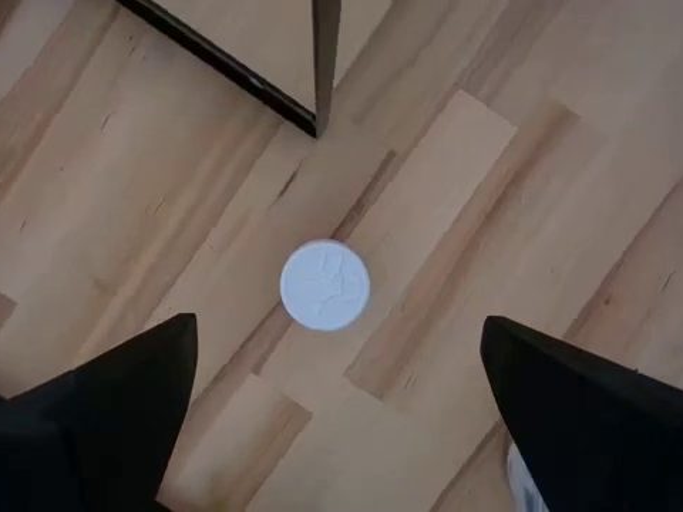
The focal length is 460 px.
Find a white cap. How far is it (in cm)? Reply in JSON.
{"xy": [325, 282], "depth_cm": 19.3}
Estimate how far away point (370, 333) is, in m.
0.273
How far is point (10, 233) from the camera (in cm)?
27.4
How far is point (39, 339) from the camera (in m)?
0.279
